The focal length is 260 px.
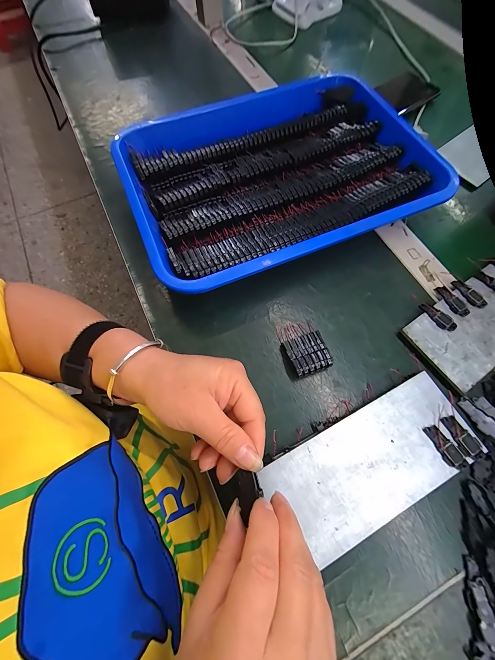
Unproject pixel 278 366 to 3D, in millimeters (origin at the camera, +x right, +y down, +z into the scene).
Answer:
(31, 36, 266)

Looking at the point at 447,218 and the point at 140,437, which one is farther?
the point at 447,218

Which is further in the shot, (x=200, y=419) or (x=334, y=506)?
(x=334, y=506)

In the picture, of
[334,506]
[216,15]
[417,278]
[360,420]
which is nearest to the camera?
[334,506]

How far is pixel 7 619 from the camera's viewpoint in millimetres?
138

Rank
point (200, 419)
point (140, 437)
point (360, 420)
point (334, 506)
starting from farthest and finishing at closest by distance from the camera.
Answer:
point (140, 437) → point (360, 420) → point (334, 506) → point (200, 419)

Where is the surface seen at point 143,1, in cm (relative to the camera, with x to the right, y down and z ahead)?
(-22.6, -71.5, 57.5)

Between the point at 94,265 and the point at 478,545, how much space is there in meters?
1.514

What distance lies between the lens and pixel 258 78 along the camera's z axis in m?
0.456

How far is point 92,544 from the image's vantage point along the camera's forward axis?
173mm

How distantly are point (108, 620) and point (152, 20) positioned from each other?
0.904m

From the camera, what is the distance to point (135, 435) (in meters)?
0.278

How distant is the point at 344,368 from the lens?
267mm

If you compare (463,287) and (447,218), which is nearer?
(463,287)

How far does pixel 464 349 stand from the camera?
267 mm

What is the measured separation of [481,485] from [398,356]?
0.125m

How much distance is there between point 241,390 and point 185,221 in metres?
0.206

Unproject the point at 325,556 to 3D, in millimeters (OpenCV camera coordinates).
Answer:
(59, 170, 198)

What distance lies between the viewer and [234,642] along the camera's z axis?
0.114 meters

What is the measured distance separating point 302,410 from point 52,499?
19.8cm

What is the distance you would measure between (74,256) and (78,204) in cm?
35.8

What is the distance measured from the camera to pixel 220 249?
0.282m

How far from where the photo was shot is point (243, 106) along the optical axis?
14.20 inches
